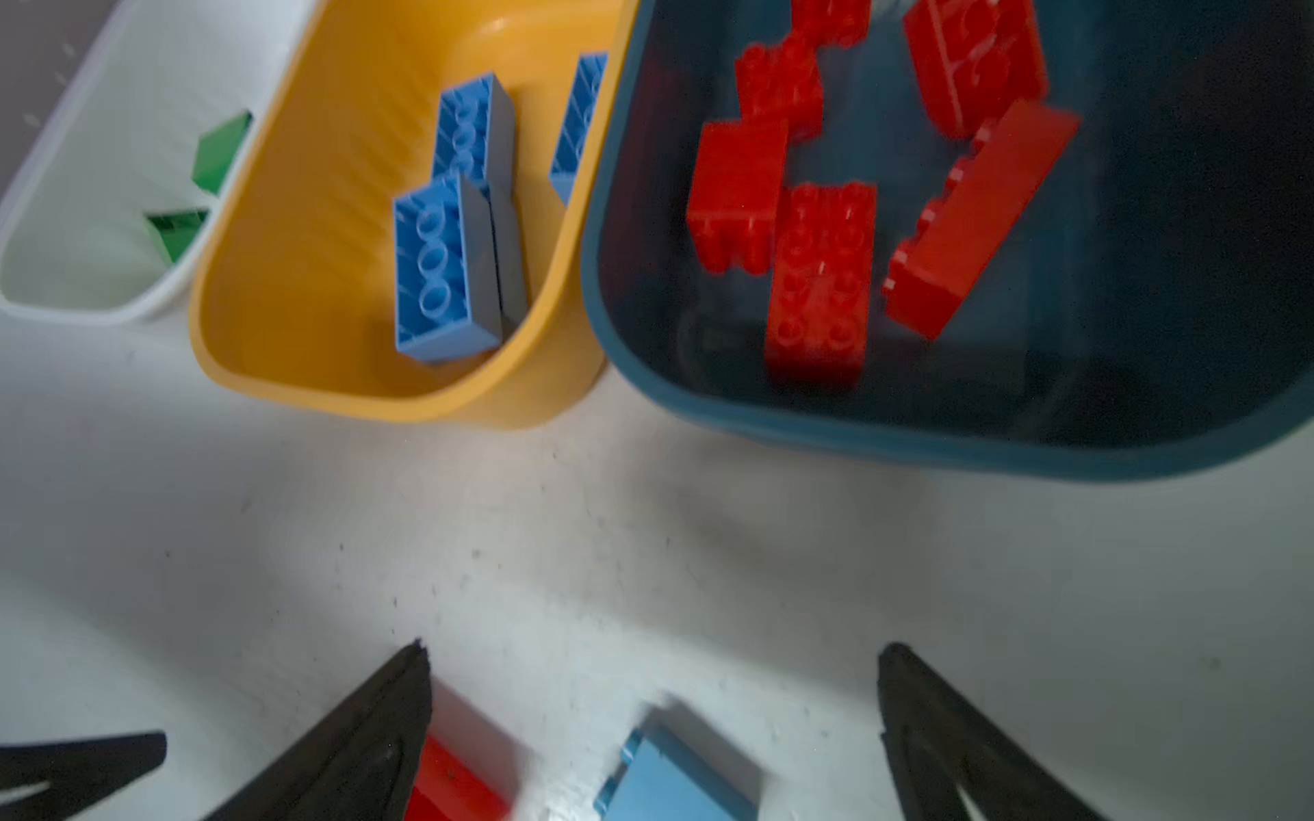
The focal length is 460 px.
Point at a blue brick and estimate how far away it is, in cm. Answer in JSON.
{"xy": [449, 312], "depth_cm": 16.5}
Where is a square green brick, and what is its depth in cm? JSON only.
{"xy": [221, 144], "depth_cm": 26.1}
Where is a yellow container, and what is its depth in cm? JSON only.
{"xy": [294, 297], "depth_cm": 20.9}
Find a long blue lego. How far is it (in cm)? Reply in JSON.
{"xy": [668, 785], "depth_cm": 13.6}
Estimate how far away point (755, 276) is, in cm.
18.3
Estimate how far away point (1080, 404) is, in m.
0.138
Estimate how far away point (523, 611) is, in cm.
17.7
